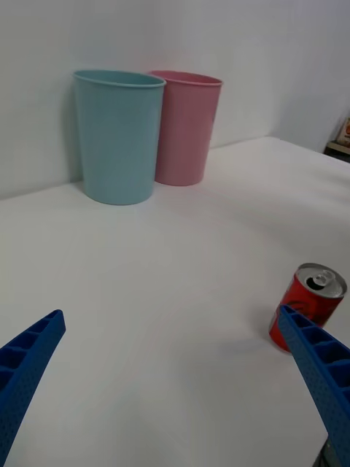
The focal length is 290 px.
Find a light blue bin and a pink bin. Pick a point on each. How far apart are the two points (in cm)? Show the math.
Light blue bin: pixel (118, 125), depth ≈ 48.7 cm
Pink bin: pixel (189, 111), depth ≈ 57.8 cm
Offset in the image plane ≈ 14.1 cm
Depth offset = 57.8 − 48.7 = 9.1 cm
Straight-line distance = √(offset in the image plane² + depth offset²) = √(14.1² + 9.1²) = 16.8 cm
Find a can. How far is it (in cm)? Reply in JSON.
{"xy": [315, 292], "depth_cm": 28.5}
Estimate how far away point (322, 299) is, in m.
0.282
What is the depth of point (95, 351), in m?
0.315
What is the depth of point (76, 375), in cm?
29.1
